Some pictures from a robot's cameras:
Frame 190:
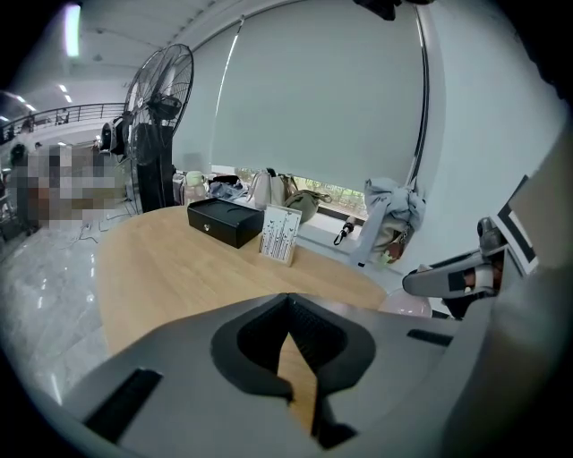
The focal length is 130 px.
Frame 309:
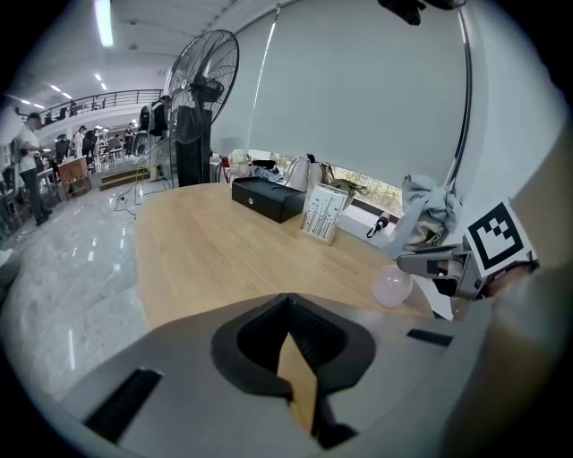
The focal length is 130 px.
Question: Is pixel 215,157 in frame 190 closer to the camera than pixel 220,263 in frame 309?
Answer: no

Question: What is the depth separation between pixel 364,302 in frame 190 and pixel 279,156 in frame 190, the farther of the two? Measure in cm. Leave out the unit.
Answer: 70.7

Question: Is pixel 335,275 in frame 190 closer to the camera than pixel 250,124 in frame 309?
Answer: yes

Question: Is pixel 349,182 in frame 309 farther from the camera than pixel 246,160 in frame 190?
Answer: no

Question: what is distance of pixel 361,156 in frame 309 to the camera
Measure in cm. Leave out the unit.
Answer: 78.9

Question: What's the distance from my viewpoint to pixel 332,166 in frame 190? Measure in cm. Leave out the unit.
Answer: 85.5

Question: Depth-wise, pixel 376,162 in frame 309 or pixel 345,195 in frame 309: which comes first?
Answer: pixel 345,195 in frame 309

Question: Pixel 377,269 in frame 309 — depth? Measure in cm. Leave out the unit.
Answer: 29.3

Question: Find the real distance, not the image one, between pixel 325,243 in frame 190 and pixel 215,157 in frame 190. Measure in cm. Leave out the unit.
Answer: 133.5

